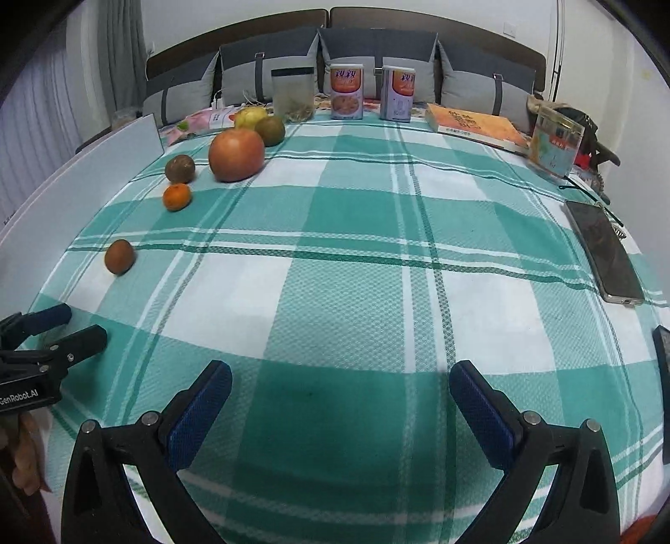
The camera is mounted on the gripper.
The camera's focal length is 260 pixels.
Tell me: the orange book near (x=473, y=126) or the spot at pixel (x=496, y=290), which is nearer the camera?
Answer:
spot at pixel (x=496, y=290)
Say the depth of the spot at pixel (x=185, y=165). (in metres) Just the number.
Answer:
0.248
Depth to the spot at pixel (x=256, y=449), please. (in metres) Just the number.
Answer:
0.099
Under 0.15m from the camera, the spot at pixel (x=387, y=488)?
Answer:
Yes
